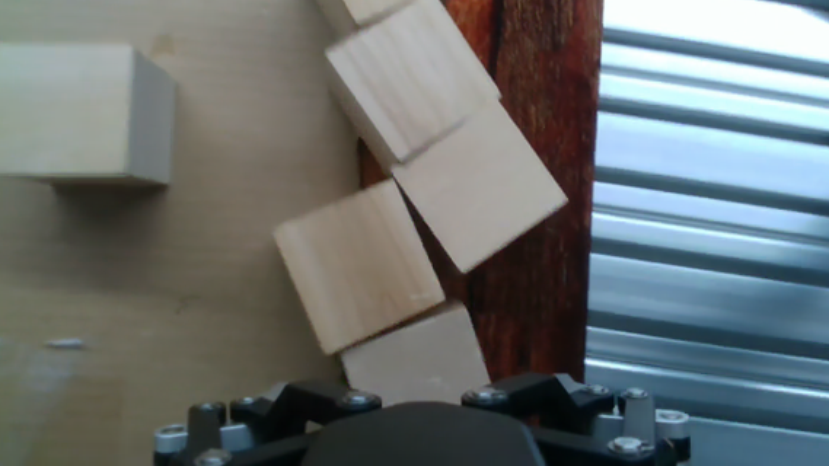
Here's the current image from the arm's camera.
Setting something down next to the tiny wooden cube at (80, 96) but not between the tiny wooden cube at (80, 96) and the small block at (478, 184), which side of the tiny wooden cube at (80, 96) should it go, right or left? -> left
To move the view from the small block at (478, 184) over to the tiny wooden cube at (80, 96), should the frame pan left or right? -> left
